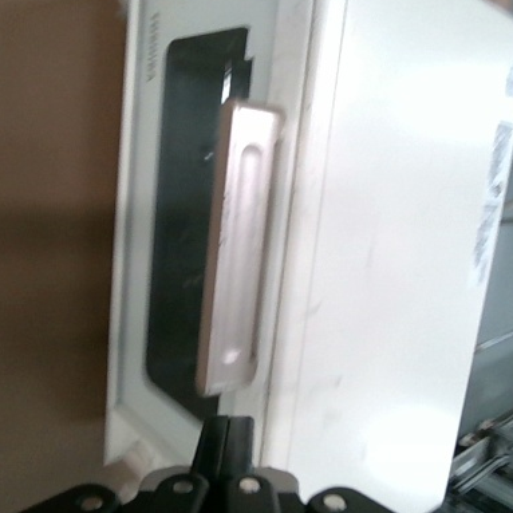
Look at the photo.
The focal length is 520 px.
Would the silver bar handle at (x=236, y=247) go between two walls 4.6 cm apart? Write 1 for yes and 0 for no. 1
I want to know how far the silver bar handle at (x=236, y=247) is from the camera. Answer in centimetres. Digits only. 23.1
What does the silver bar handle at (x=236, y=247) measure lengthwise, in centimetres? Digits only. 13.3
Determine the distance from the small cream-white toaster oven at (x=397, y=231) to the oven door at (x=177, y=205). Answer in centimetres. Digits only. 13.1
what depth is the small cream-white toaster oven at (x=397, y=231) at
Answer in centimetres. Digits only. 28.1
